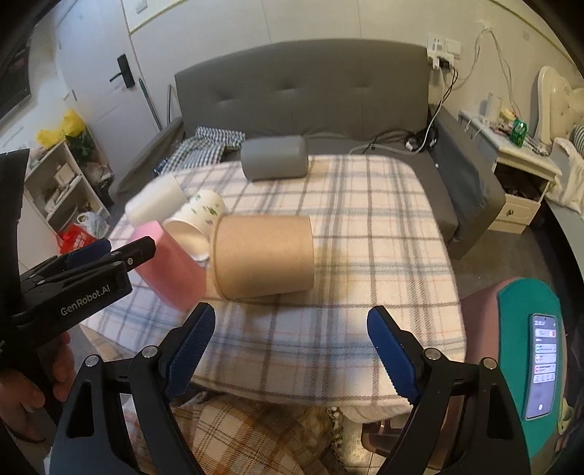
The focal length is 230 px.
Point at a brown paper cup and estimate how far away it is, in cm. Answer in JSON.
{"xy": [260, 254], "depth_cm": 18.4}
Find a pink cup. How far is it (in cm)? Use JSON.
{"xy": [173, 276], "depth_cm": 20.3}
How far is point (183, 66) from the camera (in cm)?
78.2
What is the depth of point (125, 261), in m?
0.124
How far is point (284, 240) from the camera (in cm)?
18.8
